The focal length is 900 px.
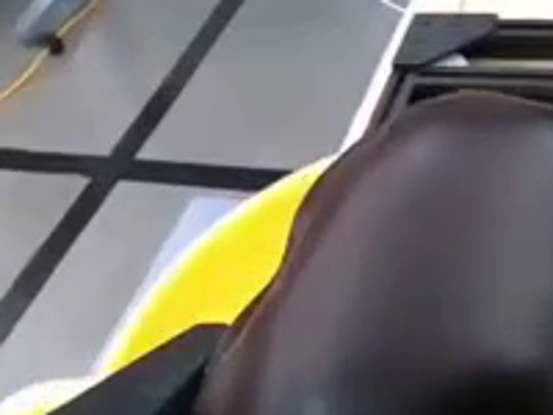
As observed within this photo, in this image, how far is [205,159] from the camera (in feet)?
6.683

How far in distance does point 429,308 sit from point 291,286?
0.049 feet

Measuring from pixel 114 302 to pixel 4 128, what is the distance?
0.765 meters

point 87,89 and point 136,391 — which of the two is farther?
point 87,89

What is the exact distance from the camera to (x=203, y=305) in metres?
0.201

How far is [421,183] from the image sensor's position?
7.8 cm

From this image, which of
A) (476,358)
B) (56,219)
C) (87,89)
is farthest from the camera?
(87,89)

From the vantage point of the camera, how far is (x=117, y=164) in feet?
6.893

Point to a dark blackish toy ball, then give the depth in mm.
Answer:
(496,388), 68 mm

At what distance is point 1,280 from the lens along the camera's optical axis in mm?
1914

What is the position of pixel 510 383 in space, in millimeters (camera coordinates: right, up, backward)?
(18, -14, -68)

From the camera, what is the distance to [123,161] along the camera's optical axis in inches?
82.89

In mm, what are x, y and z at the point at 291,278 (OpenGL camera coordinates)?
(2, -7, -83)

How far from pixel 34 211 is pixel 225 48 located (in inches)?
25.80

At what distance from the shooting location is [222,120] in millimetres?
2128

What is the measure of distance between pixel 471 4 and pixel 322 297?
618 millimetres

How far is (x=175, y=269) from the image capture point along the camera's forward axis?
20.1cm
